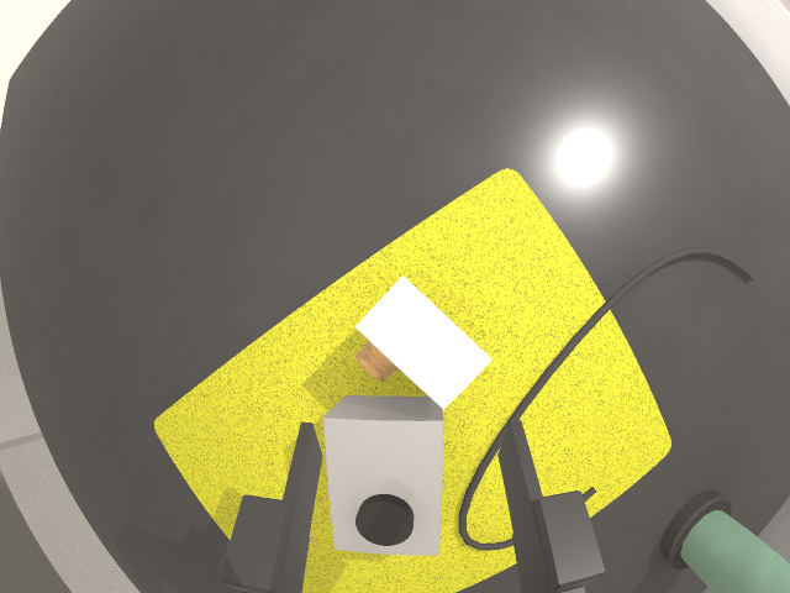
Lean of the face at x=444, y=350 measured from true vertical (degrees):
90
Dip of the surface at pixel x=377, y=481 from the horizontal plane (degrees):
0
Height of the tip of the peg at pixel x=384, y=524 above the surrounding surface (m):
0.009
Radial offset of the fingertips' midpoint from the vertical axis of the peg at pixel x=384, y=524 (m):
0.077
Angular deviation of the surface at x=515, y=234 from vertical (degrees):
90
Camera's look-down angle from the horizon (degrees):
84
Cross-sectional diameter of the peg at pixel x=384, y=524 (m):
0.034
